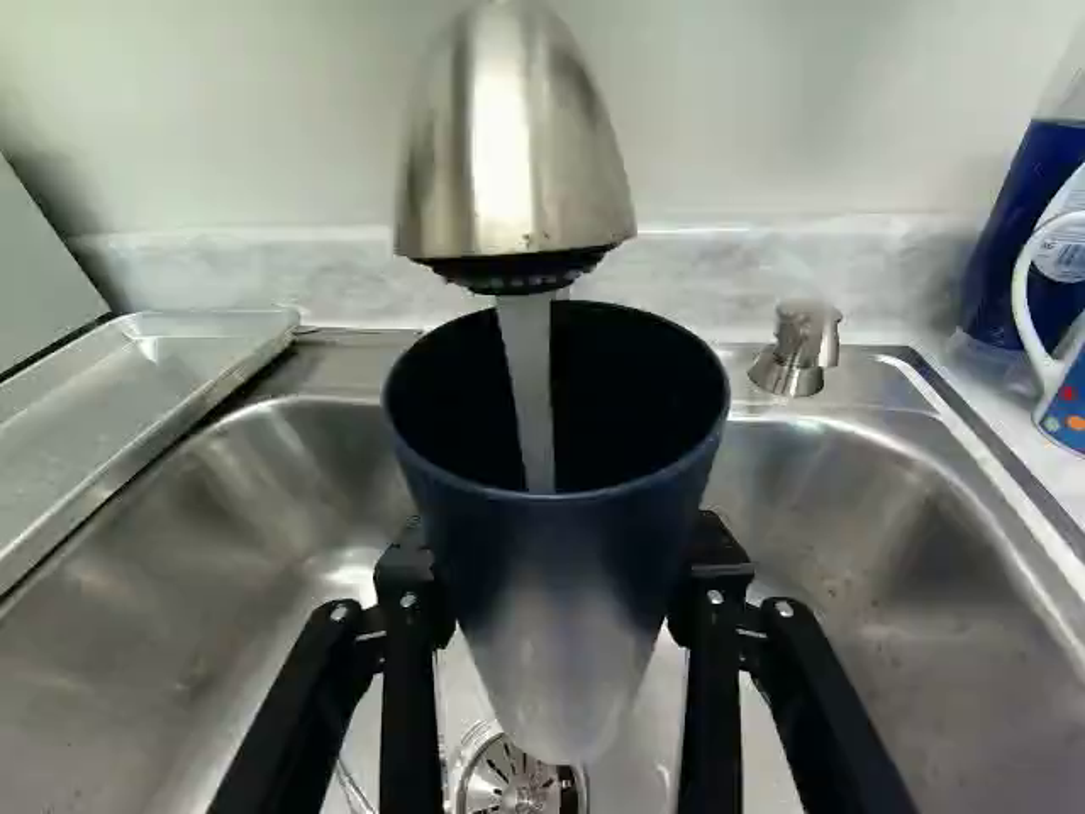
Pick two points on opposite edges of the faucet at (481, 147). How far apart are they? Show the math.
Actual size ≈ 4.5 cm
Opposite edges: (402, 147), (617, 147)
Apparent size = 617 - 402 = 215 px
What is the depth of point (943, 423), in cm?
26.8
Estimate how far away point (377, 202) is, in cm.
37.6
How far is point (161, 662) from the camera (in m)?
0.283
